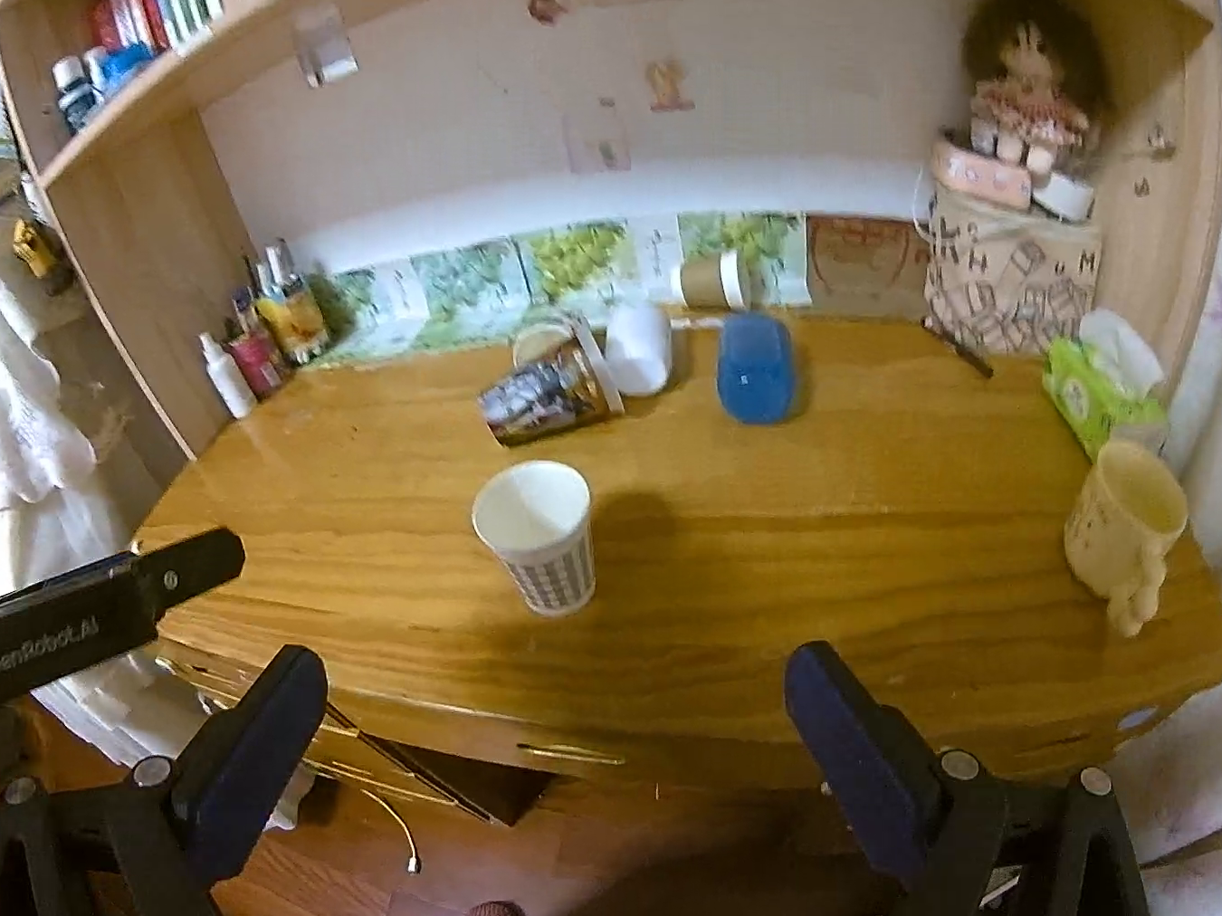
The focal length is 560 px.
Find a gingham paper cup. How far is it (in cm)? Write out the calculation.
Pixel: (531, 511)
Edges: (528, 462), (537, 613)
Size in pixels = sqrt((537 - 528)**2 + (613 - 462)**2) = 151 px
Physical size ~ 10.0 cm
Distance = focal length * physical size / size in pixels = 560 * 10.0 / 151 = 37.1 cm
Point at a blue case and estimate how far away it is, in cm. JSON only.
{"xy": [758, 368], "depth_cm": 43.1}
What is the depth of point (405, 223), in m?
0.668
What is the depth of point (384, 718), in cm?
41.4
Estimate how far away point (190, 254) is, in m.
0.606
